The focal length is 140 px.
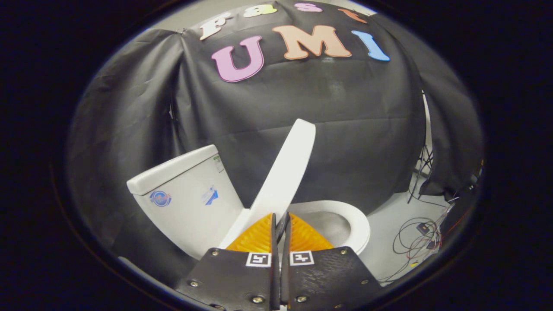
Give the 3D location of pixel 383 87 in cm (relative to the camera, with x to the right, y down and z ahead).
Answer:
(54.7, -45.1, 49.9)

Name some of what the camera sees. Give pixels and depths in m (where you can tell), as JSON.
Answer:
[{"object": "half-raised toilet lid", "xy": [287, 168]}, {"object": "tank", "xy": [181, 195], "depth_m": 0.286}]

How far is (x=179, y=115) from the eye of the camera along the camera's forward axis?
24.47 inches

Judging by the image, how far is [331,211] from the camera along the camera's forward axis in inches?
17.91

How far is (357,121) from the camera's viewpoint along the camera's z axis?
1.951 ft

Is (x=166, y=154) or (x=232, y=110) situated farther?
(x=232, y=110)

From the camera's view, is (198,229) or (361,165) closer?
(198,229)

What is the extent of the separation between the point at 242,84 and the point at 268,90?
0.164 m

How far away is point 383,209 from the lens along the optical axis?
28.40 inches

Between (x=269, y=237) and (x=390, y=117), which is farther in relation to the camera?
(x=390, y=117)

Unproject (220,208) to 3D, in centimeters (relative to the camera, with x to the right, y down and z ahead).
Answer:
(-20.6, 18.9, 43.5)

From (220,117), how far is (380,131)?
2.872 ft

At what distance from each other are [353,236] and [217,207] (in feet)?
1.457

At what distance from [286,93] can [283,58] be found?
235 millimetres

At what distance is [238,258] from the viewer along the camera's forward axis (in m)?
0.061

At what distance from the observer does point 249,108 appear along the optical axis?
67.8cm

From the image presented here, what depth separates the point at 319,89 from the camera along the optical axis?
57.9 centimetres

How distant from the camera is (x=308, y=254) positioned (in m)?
0.066
